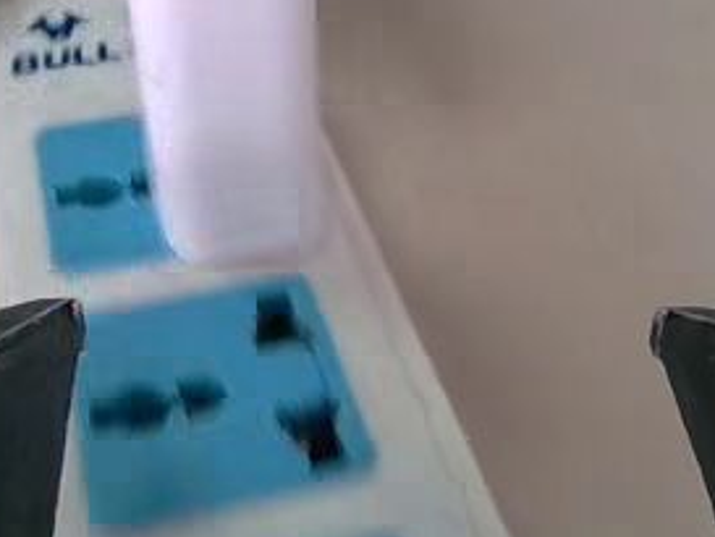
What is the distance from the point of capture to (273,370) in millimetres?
145

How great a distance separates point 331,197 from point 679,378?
0.082m

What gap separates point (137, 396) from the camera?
0.141 metres

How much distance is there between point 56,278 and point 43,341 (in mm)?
66

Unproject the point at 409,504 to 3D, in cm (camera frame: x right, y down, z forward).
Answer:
(0.6, 3.0, 13.4)

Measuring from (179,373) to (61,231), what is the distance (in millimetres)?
33

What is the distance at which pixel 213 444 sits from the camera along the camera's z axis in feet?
0.447

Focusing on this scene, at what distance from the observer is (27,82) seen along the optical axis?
18.1 centimetres

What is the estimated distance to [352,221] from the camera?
0.552 feet

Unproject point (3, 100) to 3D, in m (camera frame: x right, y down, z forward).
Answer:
(-0.062, -0.030, 0.178)

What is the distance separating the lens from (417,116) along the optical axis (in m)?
0.223

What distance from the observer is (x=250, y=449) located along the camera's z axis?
0.136m

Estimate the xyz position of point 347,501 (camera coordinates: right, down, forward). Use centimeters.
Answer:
(-0.1, 2.9, 13.3)

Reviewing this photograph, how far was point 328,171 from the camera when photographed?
18.8cm

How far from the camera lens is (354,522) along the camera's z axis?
0.131m

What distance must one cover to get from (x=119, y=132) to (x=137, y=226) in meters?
0.021

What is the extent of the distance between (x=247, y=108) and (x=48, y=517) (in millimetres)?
67
